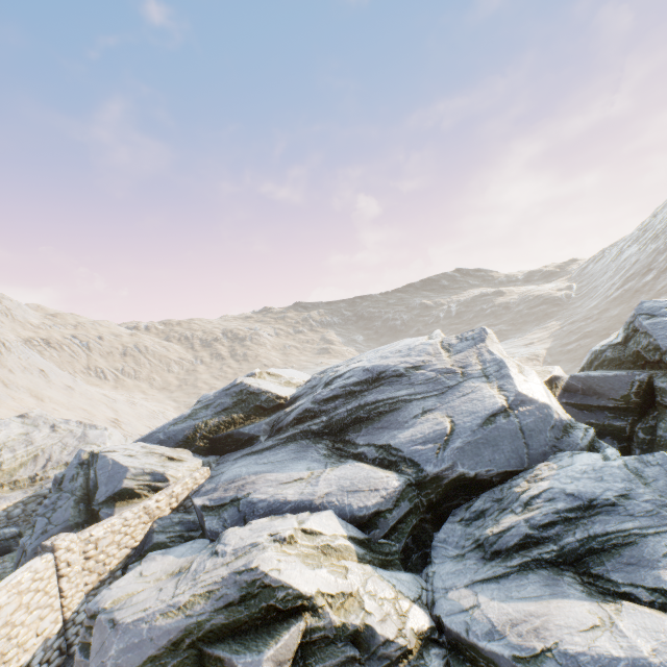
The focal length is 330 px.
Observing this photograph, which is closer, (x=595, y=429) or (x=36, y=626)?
(x=36, y=626)

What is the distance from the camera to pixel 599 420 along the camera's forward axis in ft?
43.1

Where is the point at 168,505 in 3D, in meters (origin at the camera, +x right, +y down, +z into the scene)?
(-6.70, 7.00, 13.53)

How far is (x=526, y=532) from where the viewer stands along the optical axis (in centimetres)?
787

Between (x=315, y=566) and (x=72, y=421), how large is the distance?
27.6m

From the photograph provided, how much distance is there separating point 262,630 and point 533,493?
7.20 m

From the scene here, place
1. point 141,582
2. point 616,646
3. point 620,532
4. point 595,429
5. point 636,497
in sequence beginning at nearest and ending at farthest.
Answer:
point 616,646 < point 620,532 < point 636,497 < point 141,582 < point 595,429

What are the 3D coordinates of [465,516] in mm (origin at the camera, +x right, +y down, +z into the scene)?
(3860, 5356, 9766)

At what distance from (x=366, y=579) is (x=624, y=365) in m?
13.7

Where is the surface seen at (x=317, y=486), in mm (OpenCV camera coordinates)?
(-534, 5050, 11031)

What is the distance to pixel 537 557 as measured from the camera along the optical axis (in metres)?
7.41

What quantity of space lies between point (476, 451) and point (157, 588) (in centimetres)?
937

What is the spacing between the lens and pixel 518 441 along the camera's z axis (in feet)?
34.6

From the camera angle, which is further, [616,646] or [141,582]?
[141,582]

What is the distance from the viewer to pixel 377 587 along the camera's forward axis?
766cm

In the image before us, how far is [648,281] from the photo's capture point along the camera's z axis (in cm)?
6938

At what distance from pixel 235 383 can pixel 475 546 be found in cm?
1575

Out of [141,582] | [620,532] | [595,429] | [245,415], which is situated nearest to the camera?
[620,532]

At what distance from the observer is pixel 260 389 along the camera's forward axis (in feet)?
68.3

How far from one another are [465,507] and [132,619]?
346 inches

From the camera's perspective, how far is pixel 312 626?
6500mm

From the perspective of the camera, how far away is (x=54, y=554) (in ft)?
32.3

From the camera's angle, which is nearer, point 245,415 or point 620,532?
point 620,532
